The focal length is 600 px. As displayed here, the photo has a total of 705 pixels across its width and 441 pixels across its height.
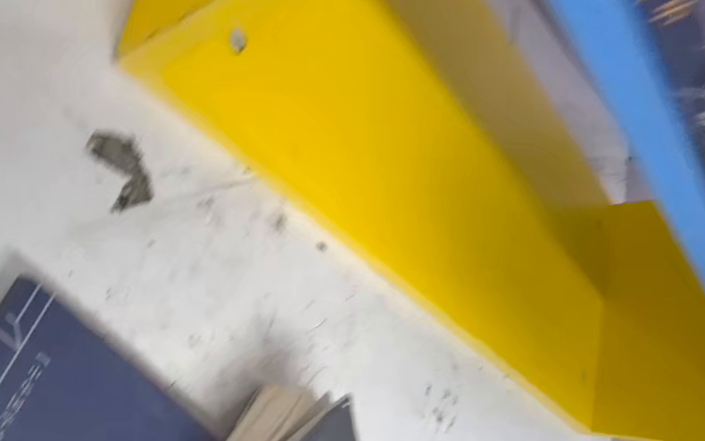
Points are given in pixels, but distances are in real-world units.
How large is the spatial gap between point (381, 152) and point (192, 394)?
0.166 metres

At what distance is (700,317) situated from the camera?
0.568 m

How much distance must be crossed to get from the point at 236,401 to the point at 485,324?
0.729 ft

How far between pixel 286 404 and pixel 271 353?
0.032 metres

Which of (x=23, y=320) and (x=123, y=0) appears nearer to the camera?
(x=23, y=320)

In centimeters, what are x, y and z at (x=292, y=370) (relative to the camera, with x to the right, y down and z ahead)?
(-2.9, 6.7, 28.4)

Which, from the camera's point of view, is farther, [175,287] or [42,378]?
[175,287]

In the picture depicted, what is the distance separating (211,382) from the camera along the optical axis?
0.242 m

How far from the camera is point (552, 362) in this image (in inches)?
20.27

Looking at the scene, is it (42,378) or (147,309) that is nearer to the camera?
(42,378)

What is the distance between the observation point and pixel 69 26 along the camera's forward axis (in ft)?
0.670

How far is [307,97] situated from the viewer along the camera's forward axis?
294mm

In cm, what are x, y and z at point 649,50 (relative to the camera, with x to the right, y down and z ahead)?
(7.3, -4.0, 19.7)

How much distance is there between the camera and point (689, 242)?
269 mm

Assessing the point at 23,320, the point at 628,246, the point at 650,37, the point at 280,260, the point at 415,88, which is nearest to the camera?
the point at 23,320

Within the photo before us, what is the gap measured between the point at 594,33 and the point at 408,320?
0.209 meters

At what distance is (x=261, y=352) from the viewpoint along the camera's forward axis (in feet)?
0.879

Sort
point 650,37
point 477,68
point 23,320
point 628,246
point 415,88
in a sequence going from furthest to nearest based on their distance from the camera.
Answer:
point 628,246, point 477,68, point 415,88, point 650,37, point 23,320

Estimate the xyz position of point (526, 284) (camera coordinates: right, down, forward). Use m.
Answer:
(0.117, 0.047, 0.487)

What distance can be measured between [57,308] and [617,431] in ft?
1.669

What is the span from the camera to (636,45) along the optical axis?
7.71 inches

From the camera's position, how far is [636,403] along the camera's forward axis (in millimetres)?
563

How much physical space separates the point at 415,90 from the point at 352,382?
0.159 m
